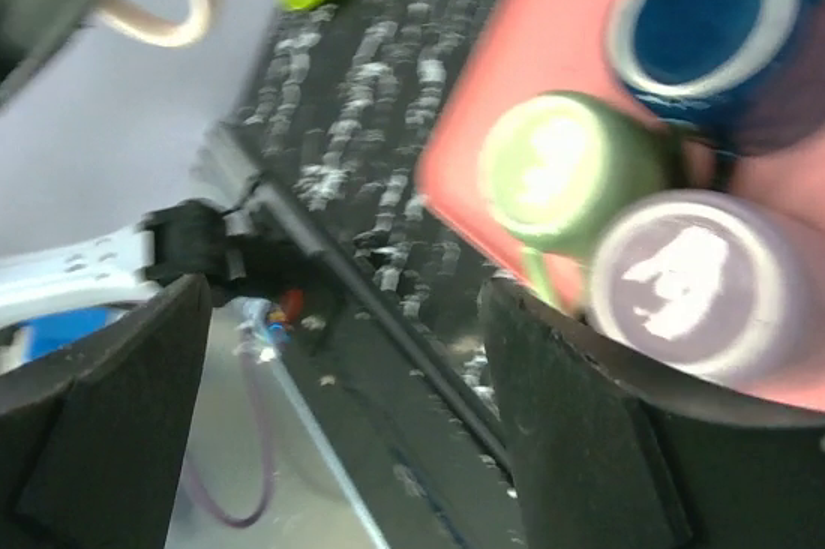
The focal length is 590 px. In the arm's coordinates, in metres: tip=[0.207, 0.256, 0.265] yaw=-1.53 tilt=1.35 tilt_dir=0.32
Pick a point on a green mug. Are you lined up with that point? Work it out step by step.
Green mug: at (566, 161)
Spot straight below the gripper: (646, 333)
Gap right in the image ≈ -0.022 m
Gap up in the image ≈ 0.084 m
Image right, in the arm's axes = (cos(yaw), sin(yaw)) = (cos(-1.53), sin(-1.53)) = (0.041, -0.999)
Image up, in the arm's axes = (-sin(yaw), cos(yaw)) = (0.999, 0.041)
Move = gap right × image right + gap up × image up = -0.022 × (0.041, -0.999) + 0.084 × (0.999, 0.041) = (0.083, 0.025) m
Target = tip + move = (0.207, 0.256) + (0.083, 0.025) = (0.290, 0.281) m
Distance to move = √(0.083² + 0.025²) = 0.087 m
Lined up (within 0.02 m)? 0.087 ≥ 0.02, so no
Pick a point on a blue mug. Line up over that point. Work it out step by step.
Blue mug: at (713, 45)
Spot straight below the gripper: (646, 333)
Gap right in the image ≈ 0.050 m
Gap up in the image ≈ 0.113 m
Image right, in the arm's axes = (cos(yaw), sin(yaw)) = (cos(-1.53), sin(-1.53)) = (0.041, -0.999)
Image up, in the arm's axes = (-sin(yaw), cos(yaw)) = (0.999, 0.041)
Move = gap right × image right + gap up × image up = 0.050 × (0.041, -0.999) + 0.113 × (0.999, 0.041) = (0.115, -0.045) m
Target = tip + move = (0.207, 0.256) + (0.115, -0.045) = (0.322, 0.211) m
Distance to move = √(0.115² + (-0.045)²) = 0.123 m
Lined up before the move (within 0.02 m)? 0.123 ≥ 0.02, so no
